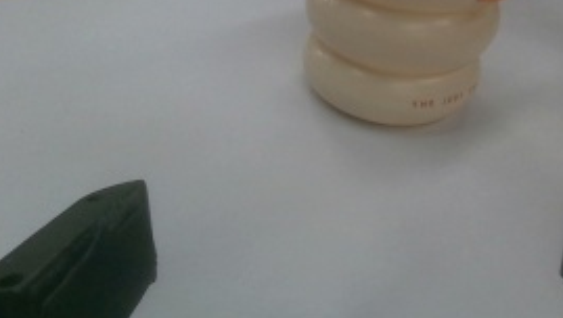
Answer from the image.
nearer item, the holder located at x=409, y=13 vs point x=515, y=82: the holder located at x=409, y=13
point x=306, y=237 depth (from camera): 8 in
camera range to point x=195, y=168: 9 in
